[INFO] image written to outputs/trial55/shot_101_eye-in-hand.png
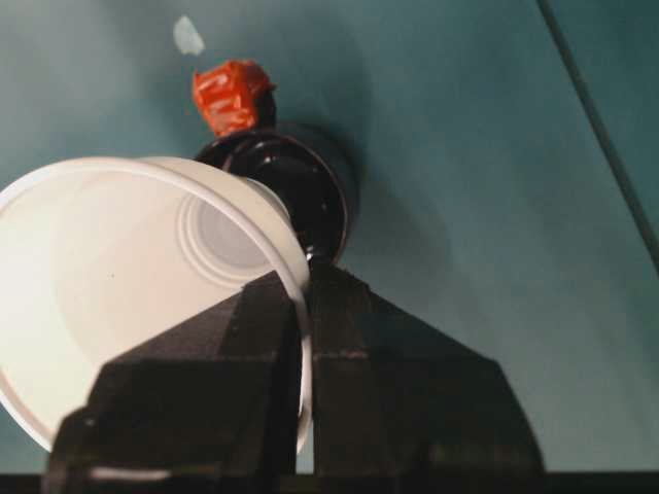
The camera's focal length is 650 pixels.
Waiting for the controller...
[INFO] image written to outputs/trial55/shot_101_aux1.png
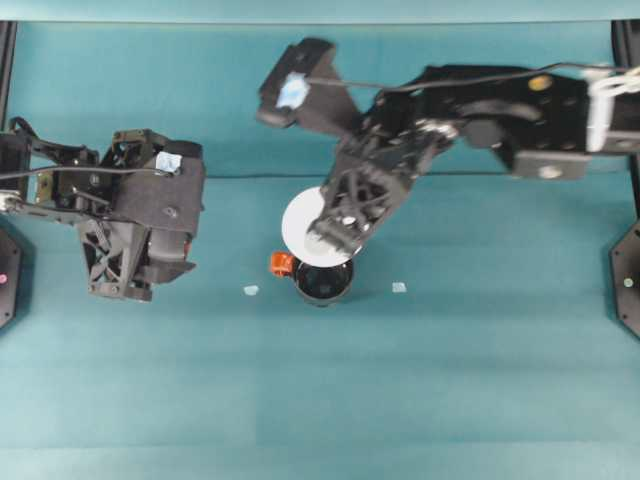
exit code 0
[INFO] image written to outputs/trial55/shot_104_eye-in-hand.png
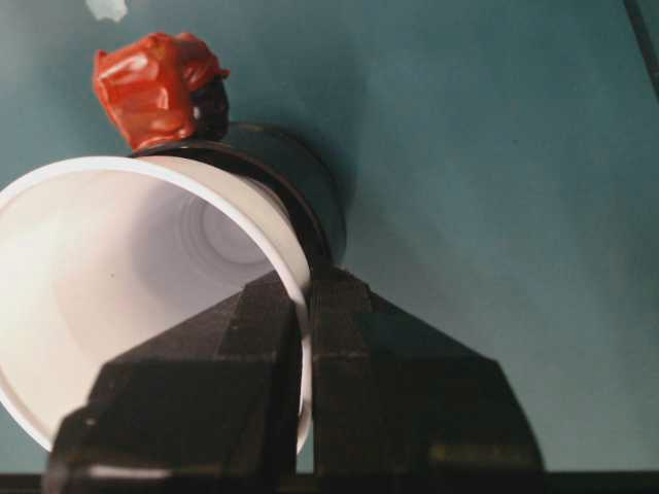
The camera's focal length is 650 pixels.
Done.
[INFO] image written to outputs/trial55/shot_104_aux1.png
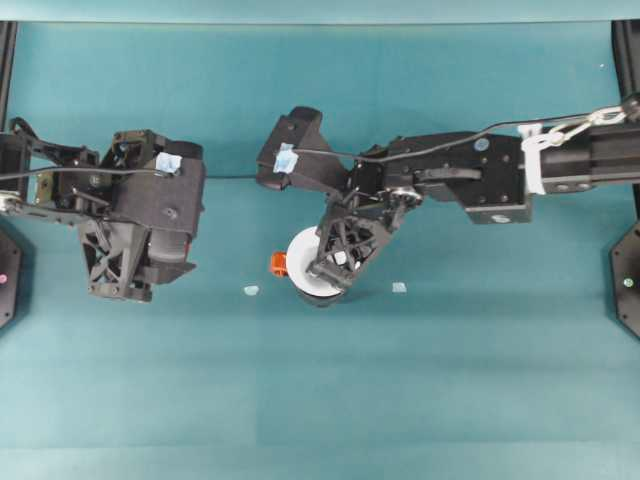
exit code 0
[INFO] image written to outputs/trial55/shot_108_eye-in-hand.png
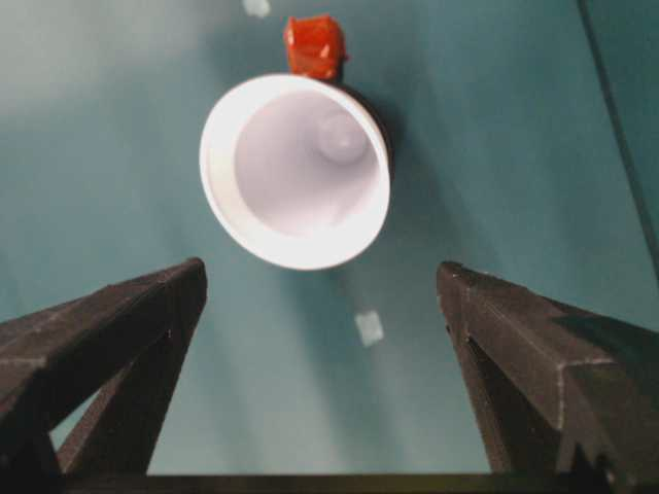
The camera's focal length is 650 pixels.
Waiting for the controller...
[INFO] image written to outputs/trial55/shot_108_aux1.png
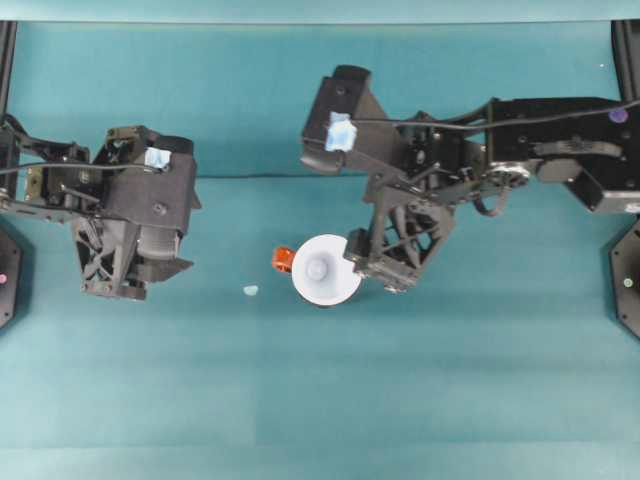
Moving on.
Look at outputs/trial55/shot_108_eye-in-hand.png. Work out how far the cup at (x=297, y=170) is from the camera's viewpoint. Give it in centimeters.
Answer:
32.4 centimetres
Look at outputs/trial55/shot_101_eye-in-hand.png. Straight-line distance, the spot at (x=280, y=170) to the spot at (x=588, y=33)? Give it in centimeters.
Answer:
15.2 centimetres
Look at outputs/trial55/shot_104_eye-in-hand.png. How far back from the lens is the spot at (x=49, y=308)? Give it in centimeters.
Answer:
13.7 centimetres
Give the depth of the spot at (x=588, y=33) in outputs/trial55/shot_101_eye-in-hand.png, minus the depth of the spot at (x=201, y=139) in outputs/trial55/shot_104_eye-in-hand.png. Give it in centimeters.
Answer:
13.5 centimetres
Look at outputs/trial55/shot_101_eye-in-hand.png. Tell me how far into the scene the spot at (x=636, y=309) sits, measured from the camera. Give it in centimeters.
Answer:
32.0 centimetres
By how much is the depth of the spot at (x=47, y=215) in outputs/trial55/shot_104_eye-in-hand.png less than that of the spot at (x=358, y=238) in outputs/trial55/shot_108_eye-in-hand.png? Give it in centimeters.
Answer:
15.0 centimetres
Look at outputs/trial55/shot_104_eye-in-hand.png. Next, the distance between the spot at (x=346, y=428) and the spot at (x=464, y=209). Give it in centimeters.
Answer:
17.5 centimetres
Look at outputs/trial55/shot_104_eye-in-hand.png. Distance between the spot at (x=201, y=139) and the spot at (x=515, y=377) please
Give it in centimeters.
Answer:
15.3 centimetres
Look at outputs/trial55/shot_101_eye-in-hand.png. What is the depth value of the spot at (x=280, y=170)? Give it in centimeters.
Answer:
29.8 centimetres
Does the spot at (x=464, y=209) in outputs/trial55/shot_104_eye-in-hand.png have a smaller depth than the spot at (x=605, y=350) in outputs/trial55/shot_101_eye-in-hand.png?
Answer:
Yes
